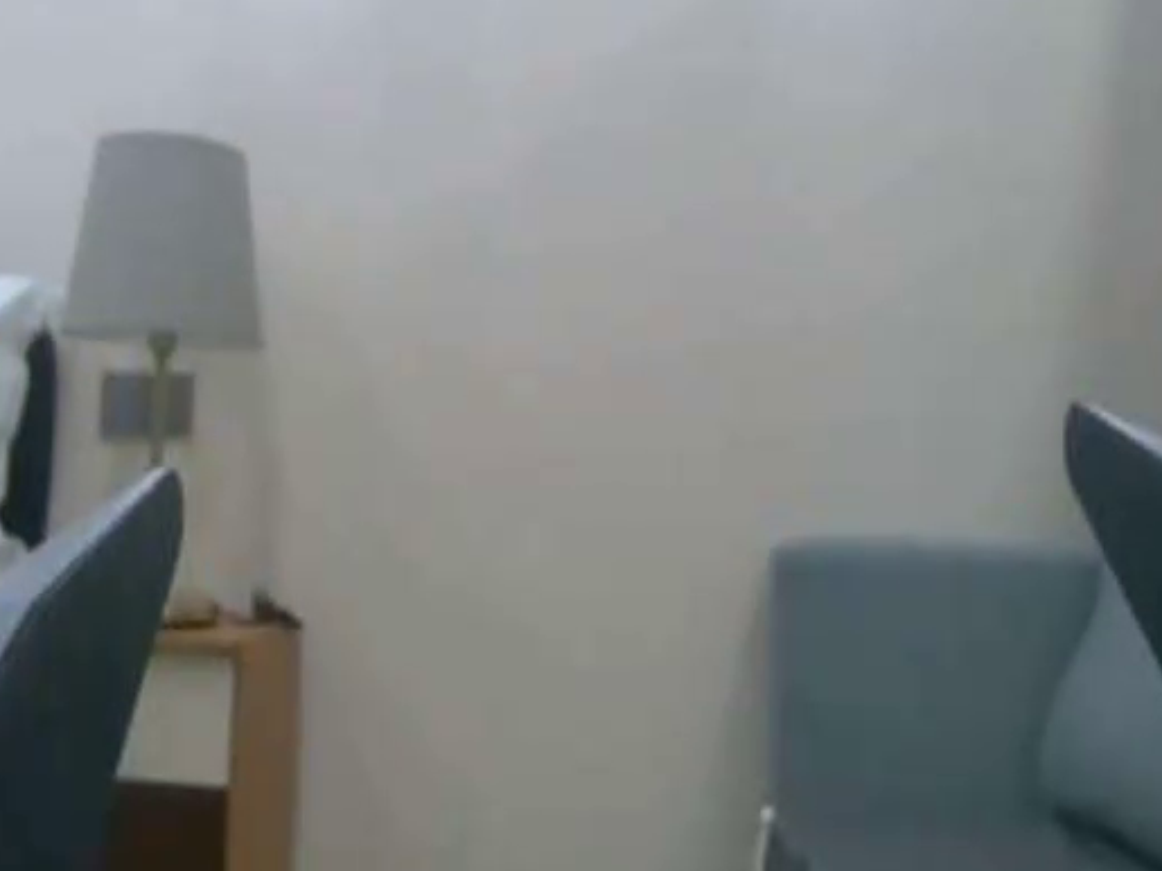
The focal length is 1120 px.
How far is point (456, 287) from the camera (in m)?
2.03
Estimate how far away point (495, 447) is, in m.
2.01
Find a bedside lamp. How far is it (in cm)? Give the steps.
Position in the image: (163, 249)
Edge pixels: (66, 297), (256, 297)
Size in pixels = 256 - 66 = 190 px
Real size ≈ 29.2 cm
Depth = focal length · real size / size in pixels = 1120 · 29.2 / 190 = 172.1 cm
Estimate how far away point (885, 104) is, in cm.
199.3
